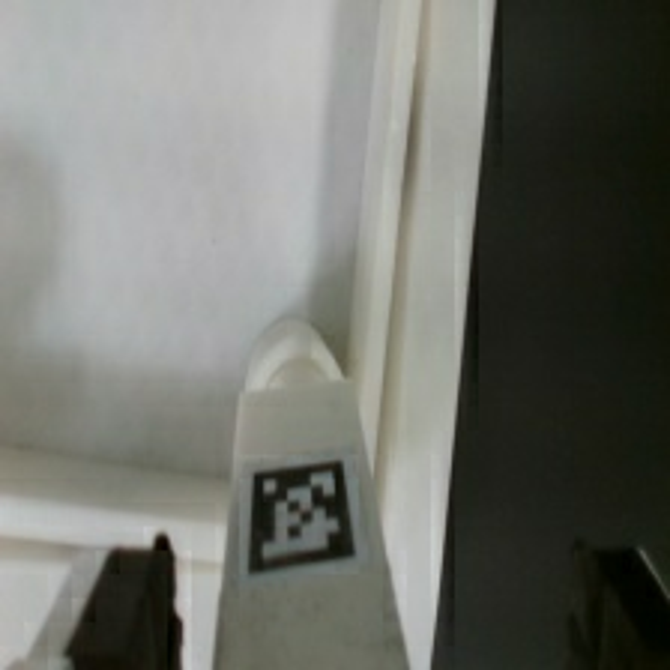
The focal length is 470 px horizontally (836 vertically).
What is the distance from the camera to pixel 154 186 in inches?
6.11

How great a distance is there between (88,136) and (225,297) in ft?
0.167

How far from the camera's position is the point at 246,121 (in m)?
0.160

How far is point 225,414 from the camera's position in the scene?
0.166 m

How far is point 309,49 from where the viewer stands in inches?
6.38

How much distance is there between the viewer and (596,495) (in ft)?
0.666

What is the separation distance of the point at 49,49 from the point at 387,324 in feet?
0.377

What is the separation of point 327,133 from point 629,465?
0.154 m

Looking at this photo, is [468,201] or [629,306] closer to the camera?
[468,201]

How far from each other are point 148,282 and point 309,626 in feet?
0.340

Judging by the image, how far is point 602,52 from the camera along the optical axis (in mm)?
187

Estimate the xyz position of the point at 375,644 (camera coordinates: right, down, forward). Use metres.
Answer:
(0.006, 0.029, 0.078)

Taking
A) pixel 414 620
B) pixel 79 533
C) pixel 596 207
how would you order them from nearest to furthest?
pixel 79 533 → pixel 414 620 → pixel 596 207

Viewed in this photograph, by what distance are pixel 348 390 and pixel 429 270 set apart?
0.137 ft

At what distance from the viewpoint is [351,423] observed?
0.116 meters

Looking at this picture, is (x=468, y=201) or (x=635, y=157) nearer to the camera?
(x=468, y=201)

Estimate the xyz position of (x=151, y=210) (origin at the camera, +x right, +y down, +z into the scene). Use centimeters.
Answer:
(-6.2, -2.2, 15.6)

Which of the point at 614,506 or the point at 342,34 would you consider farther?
the point at 614,506

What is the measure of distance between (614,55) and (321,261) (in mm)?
127

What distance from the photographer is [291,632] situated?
0.080 m

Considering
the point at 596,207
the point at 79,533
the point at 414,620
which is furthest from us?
the point at 596,207

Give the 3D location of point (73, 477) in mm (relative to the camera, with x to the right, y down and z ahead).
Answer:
(-82, 26, 146)

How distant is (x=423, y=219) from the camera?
0.149 m
